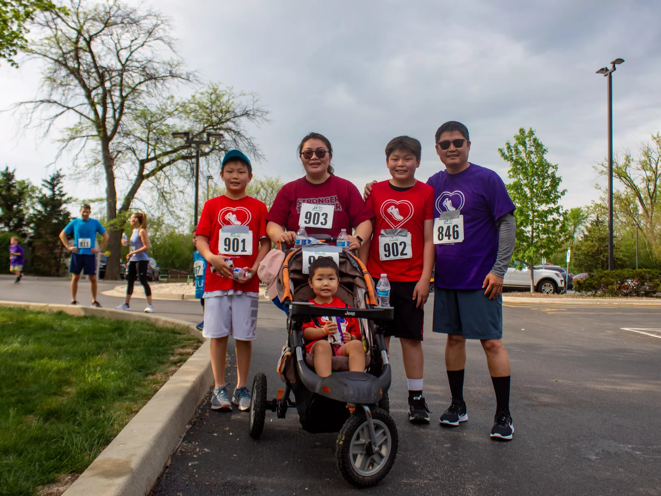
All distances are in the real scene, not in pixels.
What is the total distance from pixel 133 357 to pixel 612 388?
15.3ft

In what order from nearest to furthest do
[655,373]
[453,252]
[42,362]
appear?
[453,252] → [42,362] → [655,373]

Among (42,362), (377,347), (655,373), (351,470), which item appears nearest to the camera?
(351,470)

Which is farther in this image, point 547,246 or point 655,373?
point 547,246

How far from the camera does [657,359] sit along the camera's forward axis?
22.2 ft

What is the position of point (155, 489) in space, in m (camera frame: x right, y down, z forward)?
(-0.87, 1.19, 2.46)

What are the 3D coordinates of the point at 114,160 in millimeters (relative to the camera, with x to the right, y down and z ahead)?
(-11397, -4618, 26243)

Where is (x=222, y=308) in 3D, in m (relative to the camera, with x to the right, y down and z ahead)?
(-0.85, 0.47, 3.90)

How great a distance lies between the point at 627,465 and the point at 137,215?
8.34 m

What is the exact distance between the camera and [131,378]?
3.95 metres

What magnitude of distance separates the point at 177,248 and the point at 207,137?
4134 cm

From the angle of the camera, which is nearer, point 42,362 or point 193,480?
point 193,480

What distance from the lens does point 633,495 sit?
2.47m

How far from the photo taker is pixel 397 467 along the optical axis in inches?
111

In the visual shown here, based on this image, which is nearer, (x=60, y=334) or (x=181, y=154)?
(x=60, y=334)

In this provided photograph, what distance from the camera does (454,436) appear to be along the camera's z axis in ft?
11.0

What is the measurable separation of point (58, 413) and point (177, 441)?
79 cm

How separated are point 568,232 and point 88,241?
2039cm

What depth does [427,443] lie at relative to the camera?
3196 mm

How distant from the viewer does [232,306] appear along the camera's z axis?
3.94 m

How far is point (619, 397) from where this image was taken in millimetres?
4546

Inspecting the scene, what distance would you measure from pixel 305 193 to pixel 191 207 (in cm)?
2726

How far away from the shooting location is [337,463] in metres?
2.54
